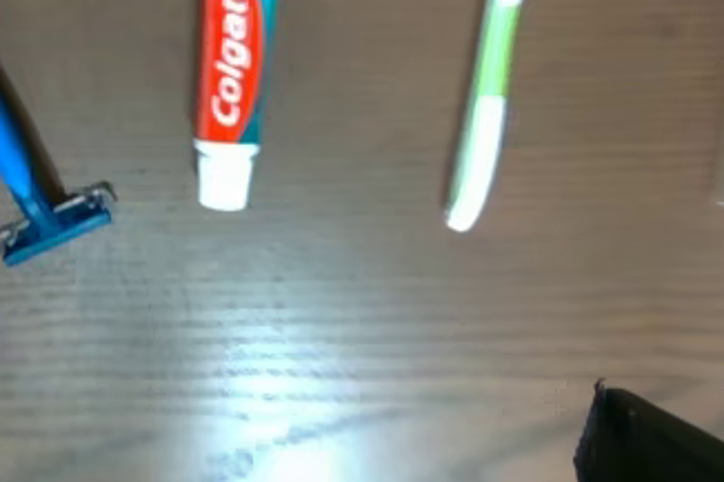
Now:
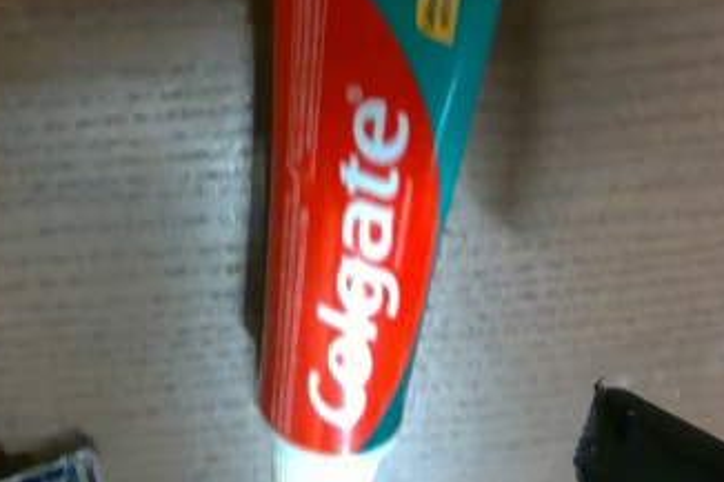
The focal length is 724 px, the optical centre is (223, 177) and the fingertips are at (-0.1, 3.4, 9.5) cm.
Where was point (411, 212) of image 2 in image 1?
[252, 19]
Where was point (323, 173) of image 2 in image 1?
[216, 3]
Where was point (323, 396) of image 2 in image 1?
[220, 109]
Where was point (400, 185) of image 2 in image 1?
[247, 7]
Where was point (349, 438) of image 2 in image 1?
[233, 132]
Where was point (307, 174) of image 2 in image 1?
[211, 6]
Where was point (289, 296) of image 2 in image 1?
[206, 63]
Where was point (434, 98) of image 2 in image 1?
out of view
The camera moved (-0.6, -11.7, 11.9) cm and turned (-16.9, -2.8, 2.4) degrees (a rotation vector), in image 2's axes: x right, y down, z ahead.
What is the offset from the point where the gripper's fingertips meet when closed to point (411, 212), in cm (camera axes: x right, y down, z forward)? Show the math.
In image 1: (252, 19)
Lens distortion: small
With the camera's turn undone = (252, 19) rotated by (16.9, 2.8, -2.4) degrees = (281, -231)
Parallax in y = -231 - 212 = -443 px
Pixels from centre = -231 - 177 = -408 px
Depth = (focal length * move down - pixels from centre * move ahead) / parallax = (724 * (-11.7) - (-408) * 11.9) / (-443) = (-8470.8 - (-4855.2)) / (-443) = -3615.6 / (-443) = 8.2 cm
Right of the camera = (x - centre x) * depth / focal length = (411 - 223) * 8.2 / 724 = 2.1 cm
Down from the camera = (y - centre y) * depth / focal length = (212 - 177) * 8.2 / 724 = 0.4 cm
Offset = (right, down, depth) - fingertips = (2.1, 0.4, 8.2) - (-0.1, 3.4, 9.5) = (2.2, -3.0, -1.3) cm
Between the fingers? no
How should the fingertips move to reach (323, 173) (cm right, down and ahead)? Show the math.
In image 1: (216, 3)
Lens distortion: small
With the camera's turn undone = (216, 3) rotated by (16.9, 2.8, -2.4) degrees = (240, -248)
Parallax in y = -248 - 173 = -421 px
Pixels from centre = -248 - 177 = -425 px
Depth = (focal length * move down - pixels from centre * move ahead) / parallax = (724 * (-11.7) - (-425) * 11.9) / (-421) = (-8470.8 - (-5057.5)) / (-421) = -3413.3 / (-421) = 8.1 cm
Right of the camera = (x - centre x) * depth / focal length = (323 - 223) * 8.1 / 724 = 1.1 cm
Down from the camera = (y - centre y) * depth / focal length = (173 - 177) * 8.1 / 724 = 0.0 cm
Offset = (right, down, depth) - fingertips = (1.1, 0.0, 8.1) - (-0.1, 3.4, 9.5) = (1.2, -3.4, -1.4) cm
Between the fingers? no
